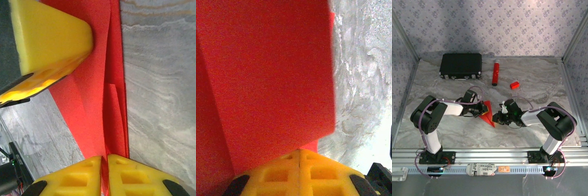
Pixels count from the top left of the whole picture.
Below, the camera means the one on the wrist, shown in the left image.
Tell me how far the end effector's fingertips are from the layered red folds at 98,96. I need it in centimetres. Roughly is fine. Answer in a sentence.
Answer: The gap from the gripper tips to the layered red folds at 98,96 is around 4 centimetres.
